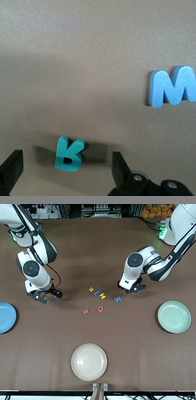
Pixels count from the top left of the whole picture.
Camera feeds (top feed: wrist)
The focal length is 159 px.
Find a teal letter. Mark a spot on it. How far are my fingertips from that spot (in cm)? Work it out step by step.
Where the fingertips would meet: at (67, 159), depth ≈ 16.4 cm
Teal letter: at (68, 154), depth ≈ 15.0 cm
Forward = object depth - fingertip depth = 15.0 - 16.4 = -1.4 cm
Right of the fingertips ≈ 0.2 cm
Down from the fingertips ≈ -1.1 cm
Total distance = √(forward² + right² + down²) = √((-1.4)² + 0.2² + (-1.1)²) = 1.8 cm
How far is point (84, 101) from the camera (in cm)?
14.5
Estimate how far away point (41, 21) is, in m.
0.133
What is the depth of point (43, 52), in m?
0.138
